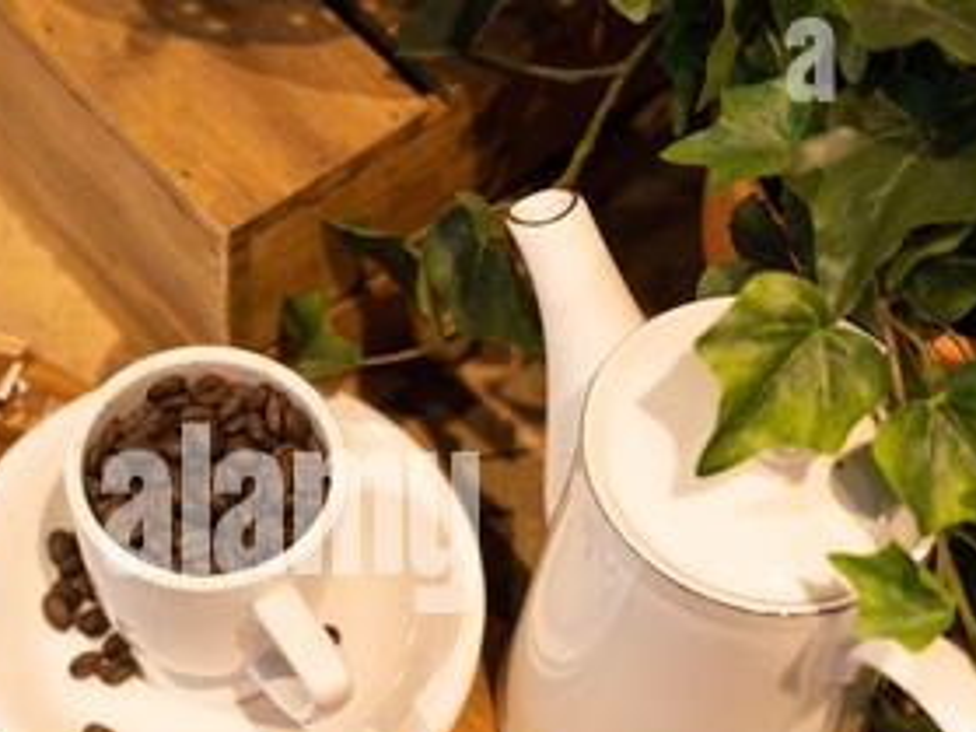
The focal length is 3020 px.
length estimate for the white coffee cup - 11 cm
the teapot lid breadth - 8 cm
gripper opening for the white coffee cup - 7 cm
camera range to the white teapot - 74 cm
